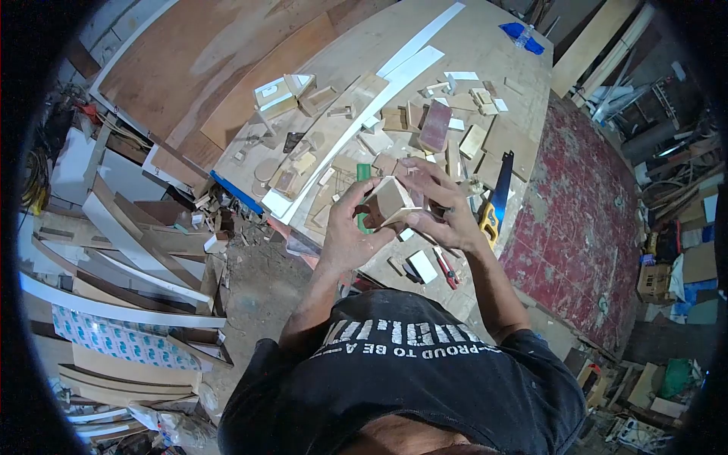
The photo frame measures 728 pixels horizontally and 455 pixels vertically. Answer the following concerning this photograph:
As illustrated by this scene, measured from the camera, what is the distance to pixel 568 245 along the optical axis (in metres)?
1.49

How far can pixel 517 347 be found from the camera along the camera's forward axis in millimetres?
300

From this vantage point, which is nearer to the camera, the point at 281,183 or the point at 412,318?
the point at 412,318

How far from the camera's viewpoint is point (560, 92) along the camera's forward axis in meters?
1.57

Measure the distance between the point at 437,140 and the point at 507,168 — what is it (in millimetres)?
313

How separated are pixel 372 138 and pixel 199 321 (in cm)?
159.9

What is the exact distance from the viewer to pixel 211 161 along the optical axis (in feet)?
3.60

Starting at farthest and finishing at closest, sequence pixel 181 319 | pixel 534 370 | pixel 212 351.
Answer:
pixel 212 351 → pixel 181 319 → pixel 534 370

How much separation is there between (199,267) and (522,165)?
2067mm

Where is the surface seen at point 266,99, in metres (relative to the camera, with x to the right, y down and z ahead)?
(-0.411, -0.511, 0.694)

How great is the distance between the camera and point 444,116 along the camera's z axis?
78.2cm

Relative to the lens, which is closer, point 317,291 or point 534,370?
point 534,370

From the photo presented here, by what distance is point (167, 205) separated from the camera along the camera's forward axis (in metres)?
1.06

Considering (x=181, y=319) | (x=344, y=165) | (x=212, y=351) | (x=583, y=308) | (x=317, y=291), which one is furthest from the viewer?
(x=583, y=308)

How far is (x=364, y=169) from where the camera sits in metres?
0.78

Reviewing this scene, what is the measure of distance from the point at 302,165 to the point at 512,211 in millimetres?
801

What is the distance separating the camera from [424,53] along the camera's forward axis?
0.85 m

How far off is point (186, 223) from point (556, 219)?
2.78 m

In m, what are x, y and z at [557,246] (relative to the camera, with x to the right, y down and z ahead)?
(1.461, 0.087, 1.471)

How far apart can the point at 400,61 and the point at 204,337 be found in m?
2.07

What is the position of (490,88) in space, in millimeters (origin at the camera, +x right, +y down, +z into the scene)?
(548, -709, 860)

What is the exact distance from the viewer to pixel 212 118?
924 millimetres

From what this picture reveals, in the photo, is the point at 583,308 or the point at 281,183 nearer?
the point at 281,183
